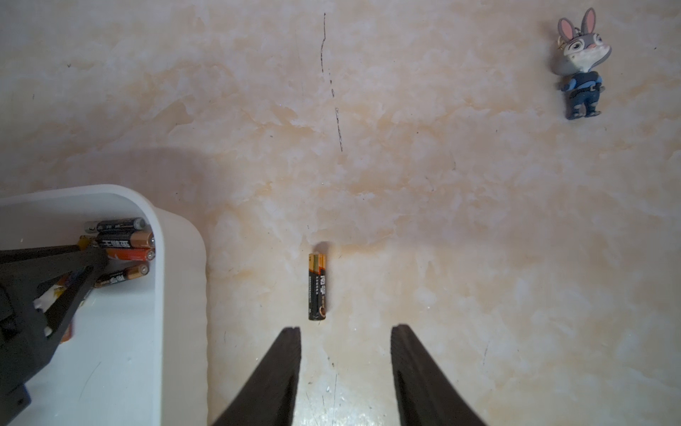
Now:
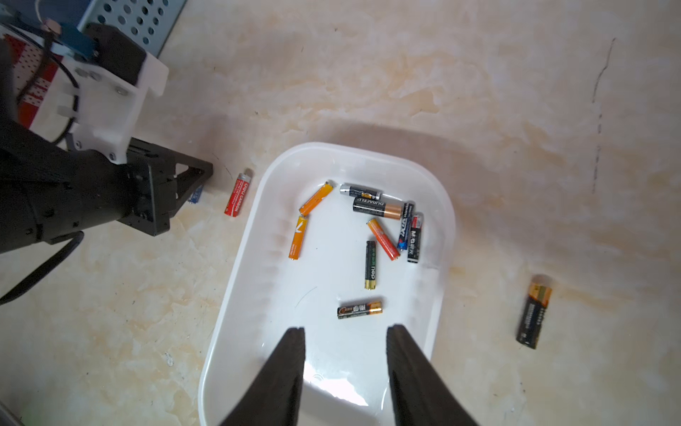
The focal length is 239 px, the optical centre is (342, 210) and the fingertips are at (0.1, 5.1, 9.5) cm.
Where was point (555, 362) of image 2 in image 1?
[351, 321]
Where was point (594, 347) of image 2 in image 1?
[376, 289]
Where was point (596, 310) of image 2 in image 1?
[370, 255]
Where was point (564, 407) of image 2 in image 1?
[368, 360]
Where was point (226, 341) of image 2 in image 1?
out of view
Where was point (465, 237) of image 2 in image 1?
[246, 235]
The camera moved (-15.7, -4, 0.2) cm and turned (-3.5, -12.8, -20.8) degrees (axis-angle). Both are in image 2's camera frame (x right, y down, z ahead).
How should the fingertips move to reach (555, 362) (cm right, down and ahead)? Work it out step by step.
Match in image 1: (351, 321)
Lens distortion: small
Without the rotation = (351, 321) rotated by (3.5, 12.8, 20.8) degrees = (366, 311)
Disparity in x = 366 - 555 = -189 px
Pixels from centre = 366 - 342 = 24 px
Depth = (focal length * move right - pixels from centre * move ahead) / disparity = (239 * (-15.7) - 24 * 0.2) / (-189) = (-3752.3 - 4.8) / (-189) = -3757.1 / (-189) = 19.9 cm
Right of the camera ≈ 17.8 cm
Down from the camera ≈ 12.0 cm
From the fingertips = (right, down, depth) - fingertips = (17.8, 12.0, 19.9) - (0.1, 5.1, 9.5) = (17.7, 6.9, 10.4) cm
Between the fingers? no
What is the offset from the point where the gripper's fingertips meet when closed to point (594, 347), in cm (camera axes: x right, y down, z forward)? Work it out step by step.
Match in image 1: (376, 289)
Lens distortion: small
Without the rotation = (376, 289) rotated by (3.5, 12.8, 20.8) degrees = (401, 293)
Disparity in x = 401 - 594 = -193 px
Pixels from centre = 401 - 342 = 59 px
Depth = (focal length * move right - pixels from centre * move ahead) / disparity = (239 * (-15.7) - 59 * 0.2) / (-193) = (-3752.3 - 11.8) / (-193) = -3764.1 / (-193) = 19.5 cm
Right of the camera ≈ 20.7 cm
Down from the camera ≈ 10.5 cm
From the fingertips = (right, down, depth) - fingertips = (20.7, 10.5, 19.5) - (0.1, 5.1, 9.5) = (20.6, 5.4, 10.0) cm
Between the fingers? no
